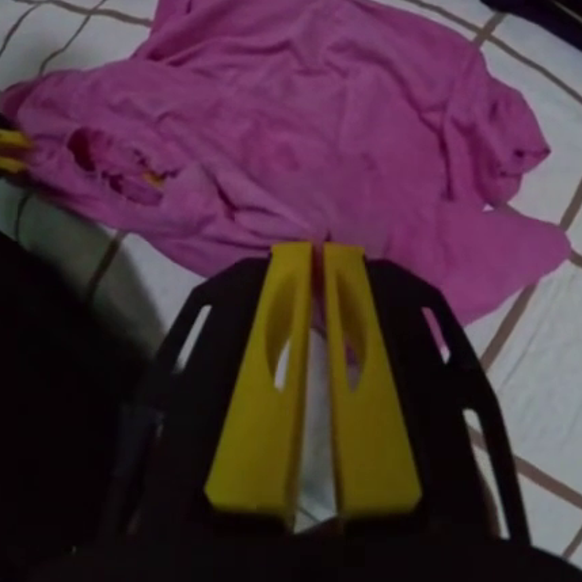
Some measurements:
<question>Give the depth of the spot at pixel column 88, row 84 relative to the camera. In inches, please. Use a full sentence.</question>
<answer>The camera depth at the spot at pixel column 88, row 84 is 15.7 inches.</answer>
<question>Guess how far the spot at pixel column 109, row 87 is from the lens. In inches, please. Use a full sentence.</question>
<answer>The distance between the lens and the spot at pixel column 109, row 87 is 15.6 inches.</answer>
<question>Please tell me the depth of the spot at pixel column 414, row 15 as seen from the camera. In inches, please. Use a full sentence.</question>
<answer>The depth of the spot at pixel column 414, row 15 is 14.1 inches.</answer>
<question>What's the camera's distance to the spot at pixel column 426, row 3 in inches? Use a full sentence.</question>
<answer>The distance from the camera to the spot at pixel column 426, row 3 comes out to 16.2 inches.</answer>
